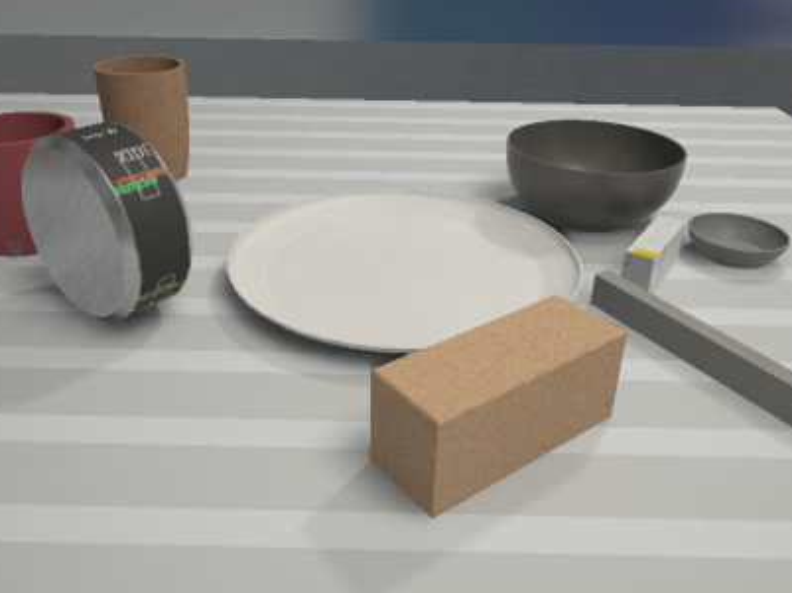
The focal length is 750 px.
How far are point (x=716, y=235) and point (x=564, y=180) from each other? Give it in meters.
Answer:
Roughly 0.100 metres.
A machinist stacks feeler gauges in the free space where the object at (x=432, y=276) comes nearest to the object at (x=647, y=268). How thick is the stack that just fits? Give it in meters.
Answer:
Roughly 0.019 metres.
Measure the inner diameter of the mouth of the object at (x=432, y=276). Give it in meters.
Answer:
Roughly 0.174 metres.
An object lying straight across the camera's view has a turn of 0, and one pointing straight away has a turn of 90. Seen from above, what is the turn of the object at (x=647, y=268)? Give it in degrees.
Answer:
Roughly 57 deg.
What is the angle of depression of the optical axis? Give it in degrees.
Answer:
Roughly 29 deg.
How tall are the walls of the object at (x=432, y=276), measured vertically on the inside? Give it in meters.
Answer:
Roughly 0.010 metres.
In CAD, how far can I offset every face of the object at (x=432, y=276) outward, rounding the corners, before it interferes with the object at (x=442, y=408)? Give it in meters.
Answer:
Roughly 0.016 metres.
